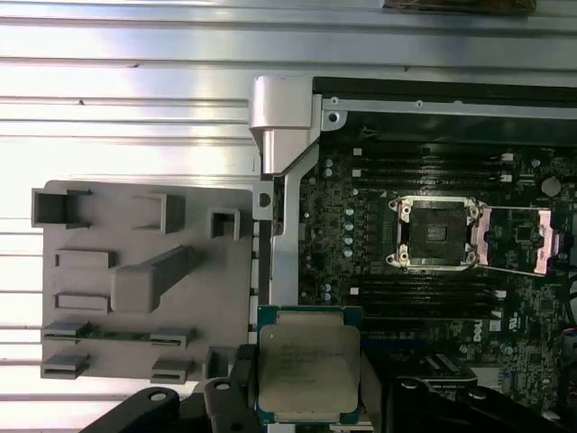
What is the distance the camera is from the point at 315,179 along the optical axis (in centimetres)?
36.0

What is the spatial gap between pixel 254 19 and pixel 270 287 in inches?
11.68

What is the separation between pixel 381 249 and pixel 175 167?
231 millimetres

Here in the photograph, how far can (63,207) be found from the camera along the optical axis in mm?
363

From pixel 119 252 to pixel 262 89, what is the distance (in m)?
0.25

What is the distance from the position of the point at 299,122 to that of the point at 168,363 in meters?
0.30

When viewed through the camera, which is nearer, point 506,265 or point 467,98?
point 467,98

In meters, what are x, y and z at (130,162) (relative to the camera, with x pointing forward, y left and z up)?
(0.373, 0.164, 0.062)

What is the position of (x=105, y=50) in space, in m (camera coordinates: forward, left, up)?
(0.367, 0.189, 0.177)

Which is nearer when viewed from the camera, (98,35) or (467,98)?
(467,98)

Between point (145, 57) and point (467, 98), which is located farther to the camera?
point (145, 57)

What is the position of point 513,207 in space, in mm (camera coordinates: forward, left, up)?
(366, -234, 15)

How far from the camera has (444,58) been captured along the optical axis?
379mm

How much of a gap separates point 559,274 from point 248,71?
38.9 cm

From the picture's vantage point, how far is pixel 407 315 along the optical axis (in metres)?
0.37

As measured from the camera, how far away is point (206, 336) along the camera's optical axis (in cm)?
38.0

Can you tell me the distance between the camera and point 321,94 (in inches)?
8.27

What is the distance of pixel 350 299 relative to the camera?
1.190 feet

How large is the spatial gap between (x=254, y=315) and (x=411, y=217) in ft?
0.63

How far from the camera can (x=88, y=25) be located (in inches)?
14.40

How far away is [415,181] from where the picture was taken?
36.2 centimetres
